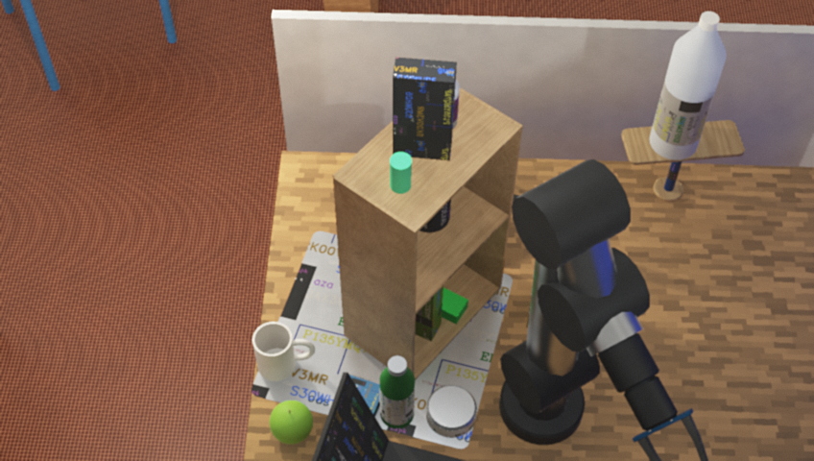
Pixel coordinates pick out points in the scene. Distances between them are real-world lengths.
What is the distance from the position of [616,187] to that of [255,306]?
5.431ft

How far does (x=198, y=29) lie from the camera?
11.927 ft

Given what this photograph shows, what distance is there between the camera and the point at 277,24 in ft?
7.267

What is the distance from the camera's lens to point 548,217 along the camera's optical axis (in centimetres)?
152.0

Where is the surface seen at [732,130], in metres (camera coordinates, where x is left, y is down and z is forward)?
(-0.605, -0.186, 2.182)

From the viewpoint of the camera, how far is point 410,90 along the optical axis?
1628 mm

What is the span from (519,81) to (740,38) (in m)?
0.424

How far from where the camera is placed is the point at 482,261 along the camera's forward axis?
2122 mm

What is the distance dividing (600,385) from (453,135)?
1.822ft

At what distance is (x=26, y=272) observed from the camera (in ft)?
10.184

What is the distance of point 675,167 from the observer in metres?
2.215

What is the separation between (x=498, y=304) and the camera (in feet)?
6.986

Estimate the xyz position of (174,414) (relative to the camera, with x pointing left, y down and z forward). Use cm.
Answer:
(56.7, 44.8, 286.5)

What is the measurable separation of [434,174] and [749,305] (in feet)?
2.431

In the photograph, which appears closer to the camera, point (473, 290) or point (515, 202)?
point (515, 202)

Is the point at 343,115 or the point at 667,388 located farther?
the point at 343,115

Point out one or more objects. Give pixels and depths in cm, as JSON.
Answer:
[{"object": "can", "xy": [451, 411], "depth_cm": 196.4}, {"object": "cylinder", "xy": [400, 173], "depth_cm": 166.8}]

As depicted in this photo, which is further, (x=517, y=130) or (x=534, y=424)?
(x=534, y=424)
